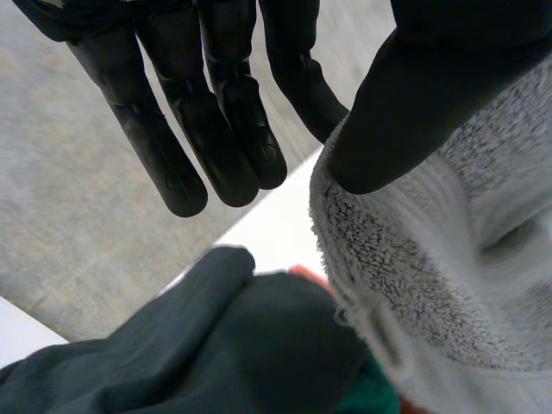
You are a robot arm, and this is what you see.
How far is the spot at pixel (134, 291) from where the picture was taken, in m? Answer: 0.641 m.
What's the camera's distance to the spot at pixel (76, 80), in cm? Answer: 53.3 cm.
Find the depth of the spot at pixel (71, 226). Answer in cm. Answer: 57.4 cm.
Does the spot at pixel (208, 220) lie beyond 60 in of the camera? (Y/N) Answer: N.
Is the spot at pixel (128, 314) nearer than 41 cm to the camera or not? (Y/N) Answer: N.
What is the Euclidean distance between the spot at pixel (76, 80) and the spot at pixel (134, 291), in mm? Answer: 379 mm.
